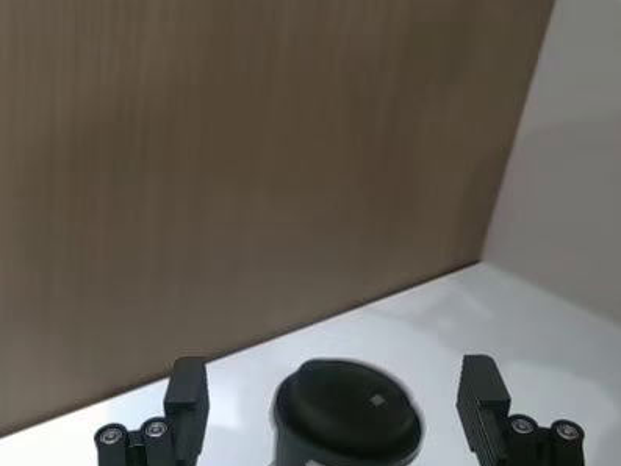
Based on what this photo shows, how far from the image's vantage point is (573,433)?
14.2 centimetres

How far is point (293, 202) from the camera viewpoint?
54.8 cm

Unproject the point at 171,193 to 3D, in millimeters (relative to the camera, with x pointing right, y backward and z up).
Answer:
(-100, -444, 28)

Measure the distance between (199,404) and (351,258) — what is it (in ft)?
1.658

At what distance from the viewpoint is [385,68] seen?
57.0 cm

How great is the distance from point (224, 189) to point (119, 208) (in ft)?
0.299

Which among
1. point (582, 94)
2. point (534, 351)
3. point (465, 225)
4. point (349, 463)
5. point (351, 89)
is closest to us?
point (349, 463)

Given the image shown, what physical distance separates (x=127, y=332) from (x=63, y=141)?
0.162m

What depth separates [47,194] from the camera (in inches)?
14.75

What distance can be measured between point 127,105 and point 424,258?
1.575 feet

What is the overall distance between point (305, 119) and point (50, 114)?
0.219 m

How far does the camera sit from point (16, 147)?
0.350m

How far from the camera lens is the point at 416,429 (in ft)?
1.121

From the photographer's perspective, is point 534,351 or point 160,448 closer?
point 160,448

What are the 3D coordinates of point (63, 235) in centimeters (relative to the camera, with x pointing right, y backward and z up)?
(-15.8, -39.3, -0.2)

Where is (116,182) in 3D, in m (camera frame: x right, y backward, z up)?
(-0.128, -0.408, 0.033)

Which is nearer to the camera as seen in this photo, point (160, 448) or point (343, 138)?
point (160, 448)

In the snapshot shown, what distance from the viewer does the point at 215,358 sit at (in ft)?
1.813

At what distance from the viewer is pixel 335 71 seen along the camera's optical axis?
0.521 metres

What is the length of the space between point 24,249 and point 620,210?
675 millimetres

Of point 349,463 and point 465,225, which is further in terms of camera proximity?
point 465,225

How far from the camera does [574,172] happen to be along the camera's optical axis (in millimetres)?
784

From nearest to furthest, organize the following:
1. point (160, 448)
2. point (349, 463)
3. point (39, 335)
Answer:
point (160, 448) → point (349, 463) → point (39, 335)
